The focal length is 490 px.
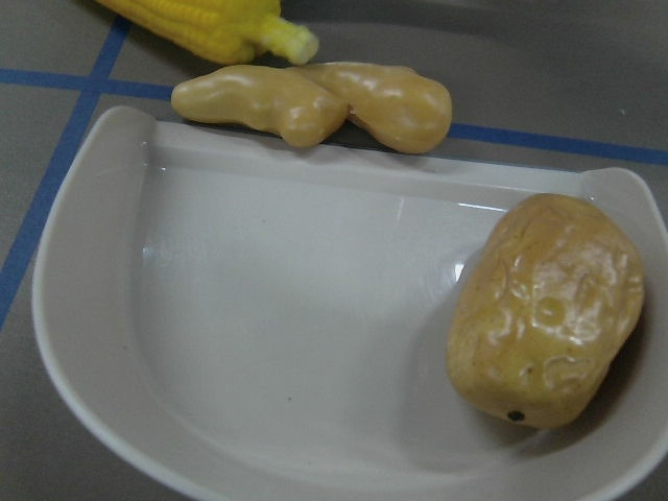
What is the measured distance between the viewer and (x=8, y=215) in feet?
0.71

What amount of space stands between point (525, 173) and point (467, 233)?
0.05 meters

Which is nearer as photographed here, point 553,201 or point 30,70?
point 553,201

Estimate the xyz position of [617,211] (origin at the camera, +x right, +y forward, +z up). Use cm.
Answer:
(12.3, 21.1, 1.8)

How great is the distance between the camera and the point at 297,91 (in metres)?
0.22

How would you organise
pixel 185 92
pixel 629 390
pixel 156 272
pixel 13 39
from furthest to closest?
pixel 13 39 > pixel 185 92 > pixel 156 272 > pixel 629 390

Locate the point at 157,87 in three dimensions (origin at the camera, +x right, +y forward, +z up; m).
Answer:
(-0.093, 0.255, 0.087)

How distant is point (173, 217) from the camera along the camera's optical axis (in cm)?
22.0

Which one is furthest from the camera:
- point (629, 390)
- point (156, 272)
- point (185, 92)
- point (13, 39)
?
point (13, 39)

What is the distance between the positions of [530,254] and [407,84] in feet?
0.34

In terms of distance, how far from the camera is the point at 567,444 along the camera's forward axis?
0.18 metres

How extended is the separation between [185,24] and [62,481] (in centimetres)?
21.0

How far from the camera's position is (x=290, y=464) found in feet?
0.58

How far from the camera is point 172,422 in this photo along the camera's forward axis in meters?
0.18

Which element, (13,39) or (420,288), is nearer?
(420,288)

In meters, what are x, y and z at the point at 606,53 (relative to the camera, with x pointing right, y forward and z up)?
(0.162, 0.288, 0.119)

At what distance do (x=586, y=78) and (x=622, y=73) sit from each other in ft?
0.08

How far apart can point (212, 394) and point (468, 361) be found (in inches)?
3.79

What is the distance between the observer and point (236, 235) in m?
0.22

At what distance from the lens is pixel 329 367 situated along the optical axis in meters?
0.19

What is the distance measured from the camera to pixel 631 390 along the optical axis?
0.17m

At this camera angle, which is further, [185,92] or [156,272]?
[185,92]

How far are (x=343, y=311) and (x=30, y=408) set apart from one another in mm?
124
